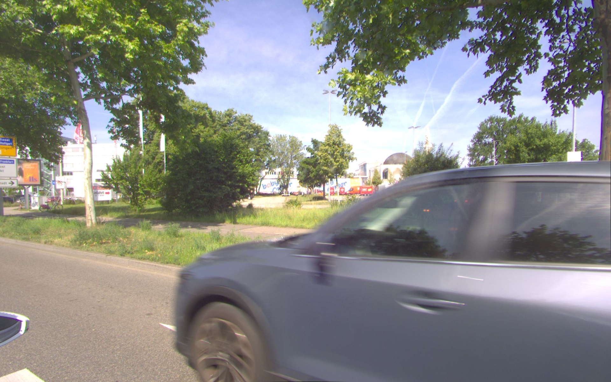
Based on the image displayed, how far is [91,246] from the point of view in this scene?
879 cm

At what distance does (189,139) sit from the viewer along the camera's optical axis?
14.8 m

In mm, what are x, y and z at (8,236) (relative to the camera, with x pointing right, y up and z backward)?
(-11212, -1419, -11777)

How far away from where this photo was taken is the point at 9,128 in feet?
70.3

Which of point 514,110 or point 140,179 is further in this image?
point 140,179

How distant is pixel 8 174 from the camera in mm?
18379

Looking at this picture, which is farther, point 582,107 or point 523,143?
point 523,143

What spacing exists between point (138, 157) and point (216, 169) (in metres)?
9.80

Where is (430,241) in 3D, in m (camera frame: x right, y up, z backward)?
(1.21, -0.41, -3.03)

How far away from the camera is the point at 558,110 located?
7500 mm

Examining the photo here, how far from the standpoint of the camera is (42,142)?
2000 centimetres

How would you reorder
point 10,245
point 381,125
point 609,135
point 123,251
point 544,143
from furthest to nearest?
point 544,143 > point 10,245 > point 123,251 > point 381,125 > point 609,135

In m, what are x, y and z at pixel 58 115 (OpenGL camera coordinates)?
(-16.63, 5.25, -21.01)

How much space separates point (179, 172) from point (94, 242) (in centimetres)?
1060

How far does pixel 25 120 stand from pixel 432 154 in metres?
23.6

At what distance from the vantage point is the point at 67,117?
74.2 feet

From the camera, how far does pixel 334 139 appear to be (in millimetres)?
23225

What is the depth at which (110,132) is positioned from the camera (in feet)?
50.8

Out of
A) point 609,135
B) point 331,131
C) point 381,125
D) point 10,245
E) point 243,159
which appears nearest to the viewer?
point 609,135

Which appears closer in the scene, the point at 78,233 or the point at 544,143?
the point at 78,233

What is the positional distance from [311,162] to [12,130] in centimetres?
2701

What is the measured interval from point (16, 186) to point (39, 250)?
44.4 ft

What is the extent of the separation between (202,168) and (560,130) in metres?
30.6
